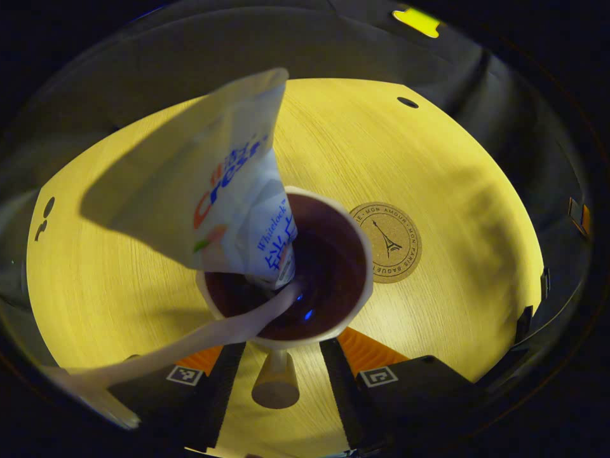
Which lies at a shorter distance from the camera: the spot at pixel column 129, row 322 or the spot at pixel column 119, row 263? spot at pixel column 129, row 322
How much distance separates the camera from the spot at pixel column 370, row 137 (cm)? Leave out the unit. 27.0
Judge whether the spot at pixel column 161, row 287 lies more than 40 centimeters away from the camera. no
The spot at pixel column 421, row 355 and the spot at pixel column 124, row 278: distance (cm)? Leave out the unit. 34.8
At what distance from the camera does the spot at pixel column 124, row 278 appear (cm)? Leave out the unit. 15.3
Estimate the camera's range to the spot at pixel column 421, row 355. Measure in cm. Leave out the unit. 15.5
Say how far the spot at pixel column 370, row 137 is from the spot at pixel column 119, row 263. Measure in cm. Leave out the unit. 39.1
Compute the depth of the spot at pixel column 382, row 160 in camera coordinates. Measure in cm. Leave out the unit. 25.1
